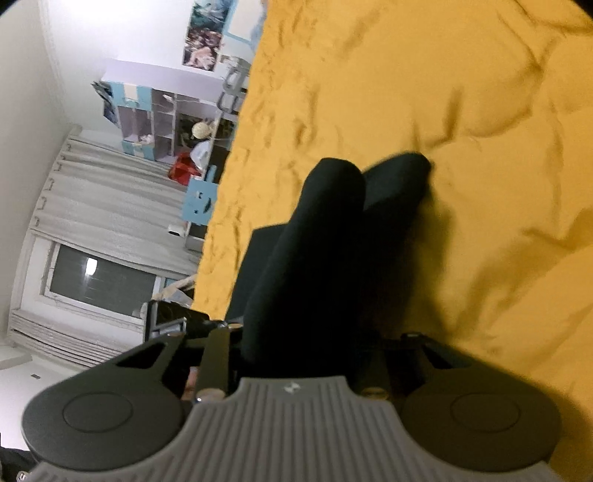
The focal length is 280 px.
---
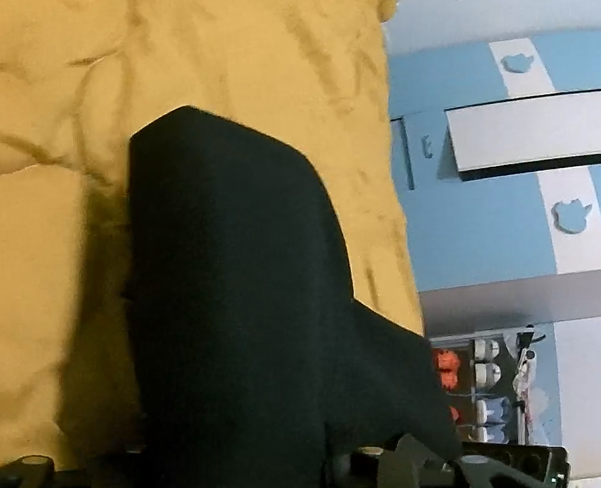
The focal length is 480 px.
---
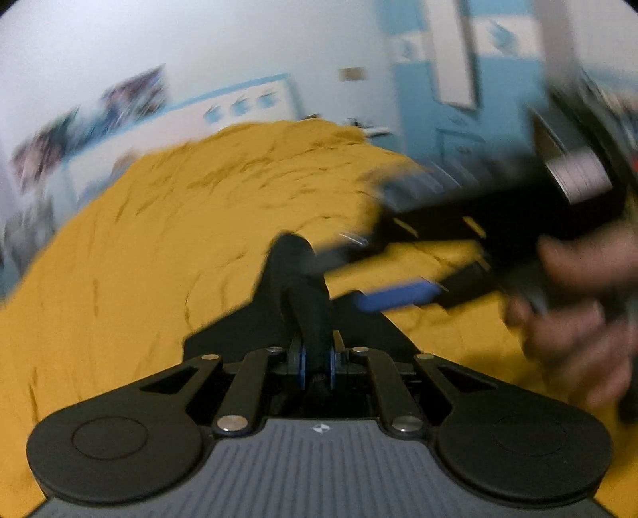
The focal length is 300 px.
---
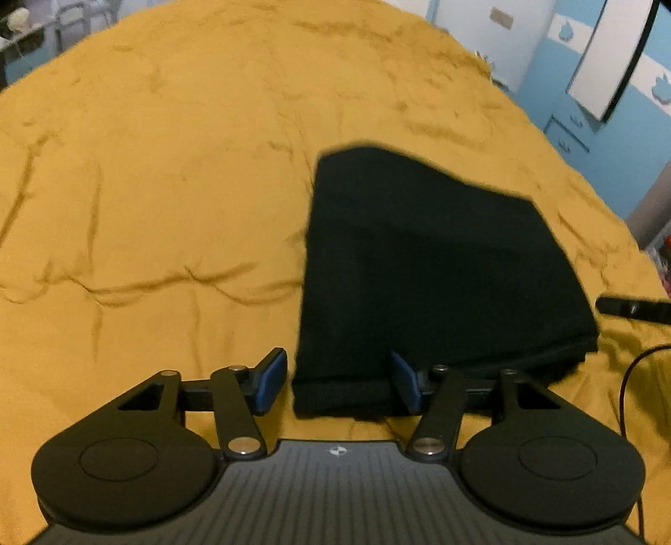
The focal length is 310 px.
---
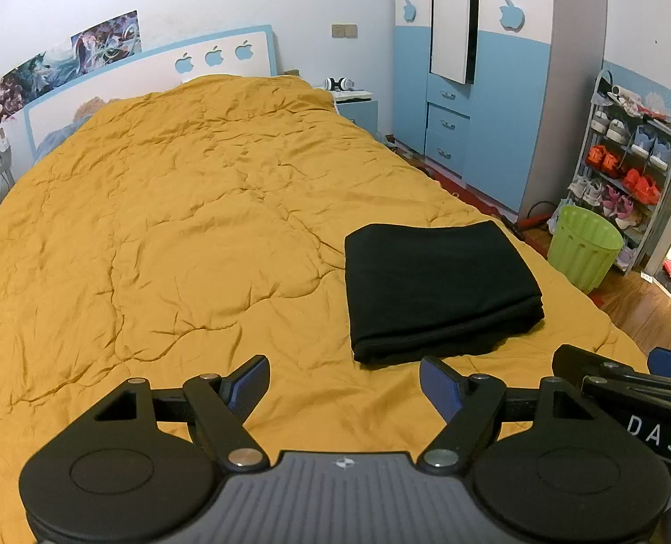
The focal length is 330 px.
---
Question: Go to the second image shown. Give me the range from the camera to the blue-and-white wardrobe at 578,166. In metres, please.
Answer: 1.73

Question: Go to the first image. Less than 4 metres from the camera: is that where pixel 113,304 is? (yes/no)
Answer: Yes.

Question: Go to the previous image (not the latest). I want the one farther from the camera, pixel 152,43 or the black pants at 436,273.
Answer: pixel 152,43

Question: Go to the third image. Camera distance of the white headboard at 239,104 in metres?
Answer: 1.65

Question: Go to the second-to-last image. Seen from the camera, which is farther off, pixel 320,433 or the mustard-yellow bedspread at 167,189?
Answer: mustard-yellow bedspread at 167,189

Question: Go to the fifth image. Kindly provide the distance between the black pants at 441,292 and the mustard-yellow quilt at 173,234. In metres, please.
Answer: 0.49

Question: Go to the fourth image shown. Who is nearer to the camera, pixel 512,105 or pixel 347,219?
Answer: pixel 347,219

